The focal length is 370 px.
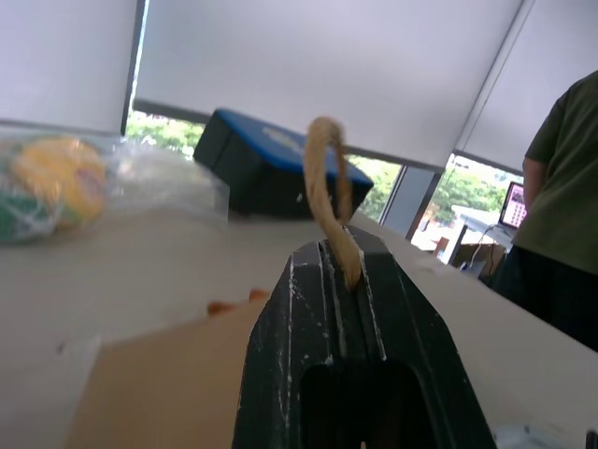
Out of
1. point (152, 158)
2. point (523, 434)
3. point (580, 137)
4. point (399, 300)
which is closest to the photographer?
point (399, 300)

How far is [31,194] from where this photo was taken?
1.200 ft

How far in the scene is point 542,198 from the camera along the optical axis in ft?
3.392

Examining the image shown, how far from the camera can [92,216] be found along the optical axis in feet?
1.410

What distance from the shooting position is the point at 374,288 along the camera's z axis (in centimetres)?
6.6

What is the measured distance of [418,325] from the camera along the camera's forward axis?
0.062 m

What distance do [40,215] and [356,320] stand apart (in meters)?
0.402

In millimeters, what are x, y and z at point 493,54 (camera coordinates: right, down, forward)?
(692, -616, 1309)

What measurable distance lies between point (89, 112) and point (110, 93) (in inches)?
2.10

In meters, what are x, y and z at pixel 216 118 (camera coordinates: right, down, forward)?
(-0.139, -0.179, 0.609)

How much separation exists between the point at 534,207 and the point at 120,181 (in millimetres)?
1072

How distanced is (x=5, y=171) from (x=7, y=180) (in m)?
0.017

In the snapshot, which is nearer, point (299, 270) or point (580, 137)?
point (299, 270)

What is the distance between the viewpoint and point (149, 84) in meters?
0.725

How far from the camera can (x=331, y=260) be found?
74 mm

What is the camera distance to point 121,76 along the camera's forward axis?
678mm

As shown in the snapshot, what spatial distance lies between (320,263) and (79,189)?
42.7 centimetres

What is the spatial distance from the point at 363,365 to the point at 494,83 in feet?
5.202

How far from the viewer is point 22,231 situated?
361 millimetres

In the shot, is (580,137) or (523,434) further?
(580,137)

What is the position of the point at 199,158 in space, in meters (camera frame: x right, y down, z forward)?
(-0.176, -0.119, 0.644)

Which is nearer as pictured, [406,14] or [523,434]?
[523,434]

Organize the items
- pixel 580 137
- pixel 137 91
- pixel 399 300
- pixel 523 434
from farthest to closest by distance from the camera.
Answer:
1. pixel 580 137
2. pixel 137 91
3. pixel 523 434
4. pixel 399 300
